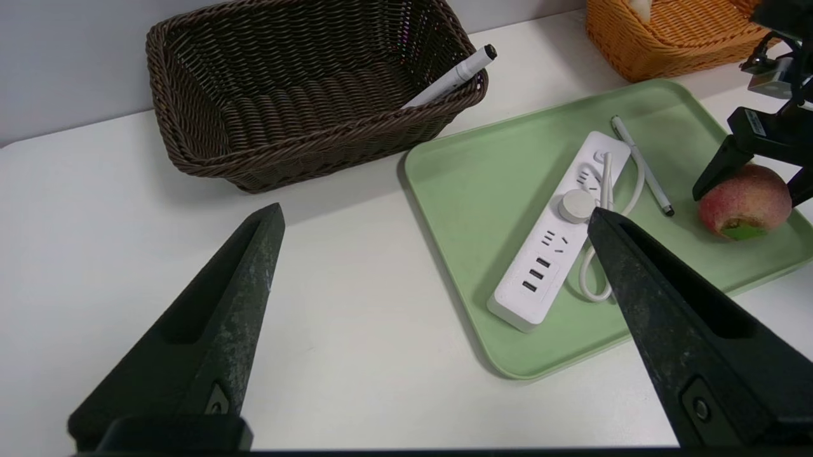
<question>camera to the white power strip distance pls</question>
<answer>Approx. 36.8 centimeters</answer>
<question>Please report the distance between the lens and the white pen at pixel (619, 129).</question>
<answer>Approx. 48.3 centimeters</answer>
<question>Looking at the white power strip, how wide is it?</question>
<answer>Approx. 4.8 centimeters</answer>
